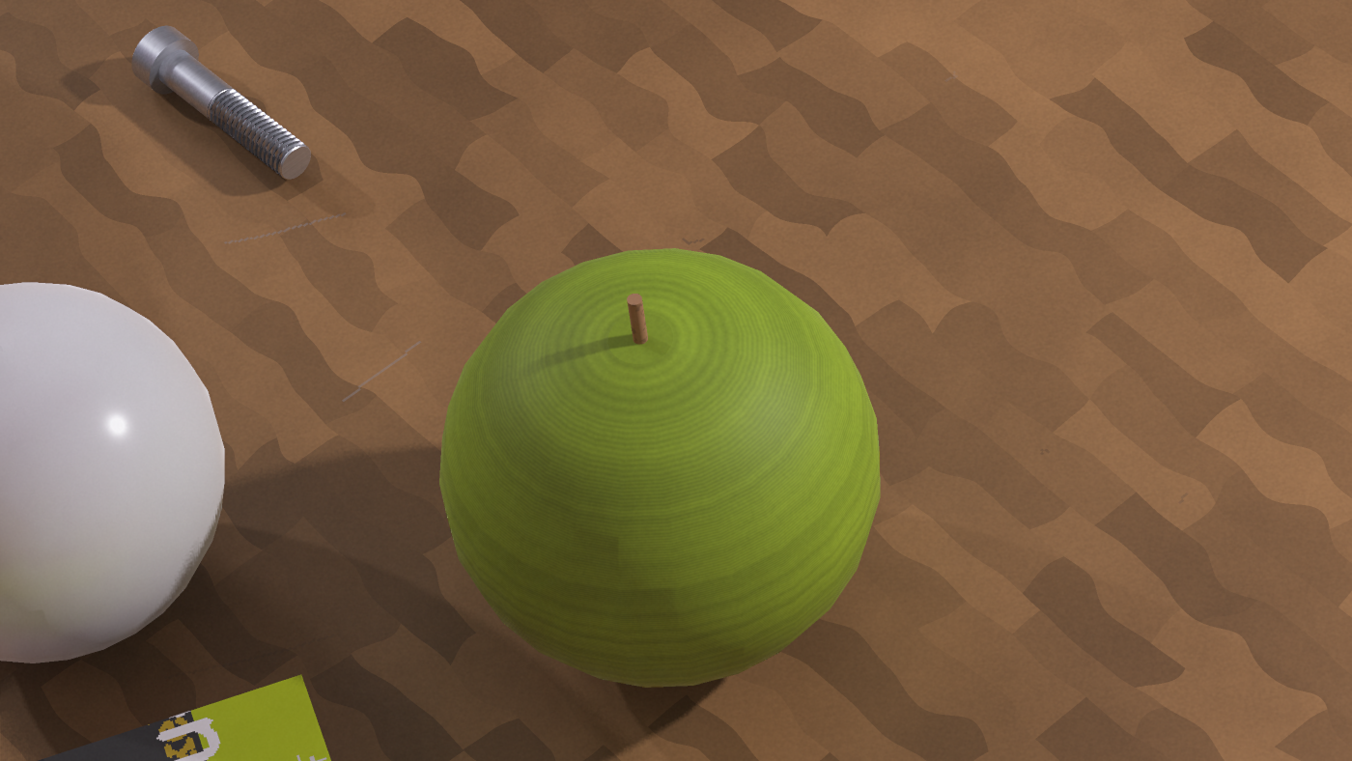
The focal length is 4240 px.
I need to know if the bolt at (x=215, y=99) is closer than 1000 millimetres to the camera.
1) No 2) Yes
Answer: 2
I need to know if the surface at (x=1058, y=516) is closer than 1000 millimetres to the camera.
1) Yes 2) No
Answer: 1
I need to know if the surface at (x=78, y=634) is closer than 1000 millimetres to the camera.
1) Yes 2) No
Answer: 1
